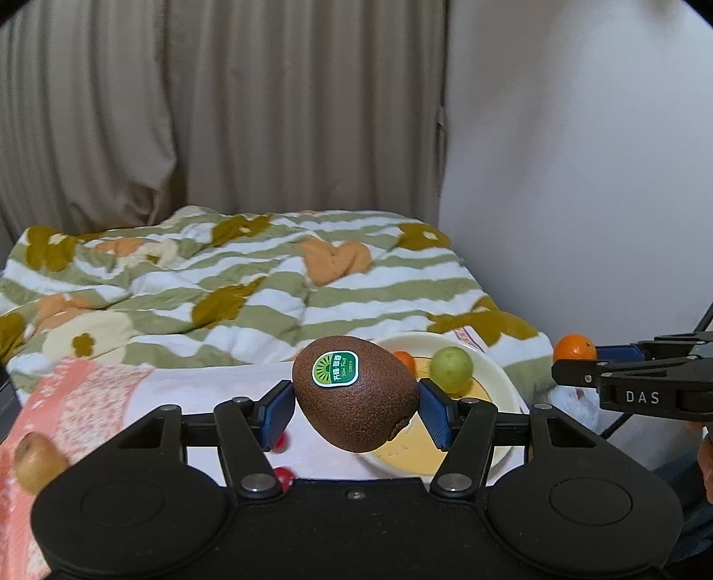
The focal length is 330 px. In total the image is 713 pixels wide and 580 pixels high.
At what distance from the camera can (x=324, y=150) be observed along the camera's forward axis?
1.282 metres

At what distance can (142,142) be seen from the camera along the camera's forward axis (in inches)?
37.58

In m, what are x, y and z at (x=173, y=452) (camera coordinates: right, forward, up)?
(-0.047, 0.071, -0.036)

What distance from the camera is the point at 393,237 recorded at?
109.0 cm

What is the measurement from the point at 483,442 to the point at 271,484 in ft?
0.177

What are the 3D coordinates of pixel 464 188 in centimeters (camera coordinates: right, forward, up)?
(40.9, 116.7, 46.7)

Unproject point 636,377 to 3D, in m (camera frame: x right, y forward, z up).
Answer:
(0.139, 0.120, -0.033)

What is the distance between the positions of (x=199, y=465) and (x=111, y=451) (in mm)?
269

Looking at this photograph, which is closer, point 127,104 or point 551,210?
point 551,210

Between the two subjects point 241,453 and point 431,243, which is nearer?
point 241,453

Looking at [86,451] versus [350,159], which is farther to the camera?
[350,159]

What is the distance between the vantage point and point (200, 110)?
1.019 meters

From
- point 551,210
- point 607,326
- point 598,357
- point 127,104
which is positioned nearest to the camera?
point 598,357

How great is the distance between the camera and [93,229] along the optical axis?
108.0 cm

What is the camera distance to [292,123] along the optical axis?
1175 millimetres

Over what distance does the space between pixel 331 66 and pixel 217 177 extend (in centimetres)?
65.9

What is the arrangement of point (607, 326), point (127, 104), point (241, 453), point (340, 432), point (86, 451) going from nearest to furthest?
point (241, 453) → point (340, 432) → point (86, 451) → point (607, 326) → point (127, 104)

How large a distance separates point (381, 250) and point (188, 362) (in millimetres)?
666

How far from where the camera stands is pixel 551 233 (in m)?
0.781

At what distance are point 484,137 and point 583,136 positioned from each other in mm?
441

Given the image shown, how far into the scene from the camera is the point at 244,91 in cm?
105.4

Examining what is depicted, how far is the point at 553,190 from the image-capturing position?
0.735 m

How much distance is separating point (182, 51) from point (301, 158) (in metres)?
0.713
